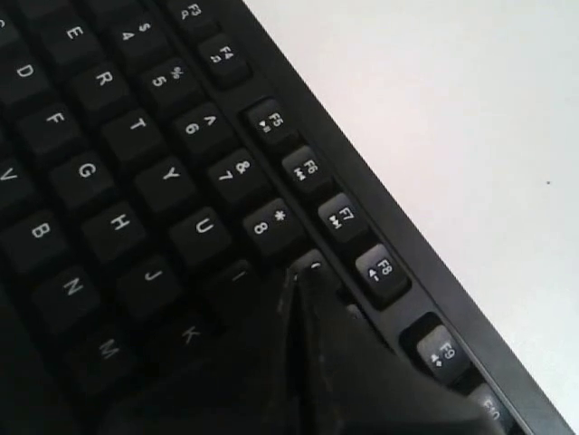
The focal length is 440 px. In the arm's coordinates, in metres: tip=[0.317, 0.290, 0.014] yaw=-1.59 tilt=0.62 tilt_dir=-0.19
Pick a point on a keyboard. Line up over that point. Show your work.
Keyboard: at (175, 168)
Where the gripper would land: (290, 324)
Offset right in the image ≈ -0.036 m
Offset up in the image ≈ 0.045 m
Image right, in the arm's axes = (cos(yaw), sin(yaw)) = (cos(-1.59), sin(-1.59)) = (-0.019, -1.000)
Image up, in the arm's axes = (-sin(yaw), cos(yaw)) = (1.000, -0.019)
Move = offset right * image right + offset up * image up = -0.036 * (-0.019, -1.000) + 0.045 * (1.000, -0.019) = (0.046, 0.035) m
New position = tip + move = (0.317, 0.290) + (0.046, 0.035) = (0.363, 0.325) m
Distance to move = sqrt(0.046^2 + 0.035^2) = 0.058 m
Lined up already (within 0.02 m)? 0.058 >= 0.02, so no
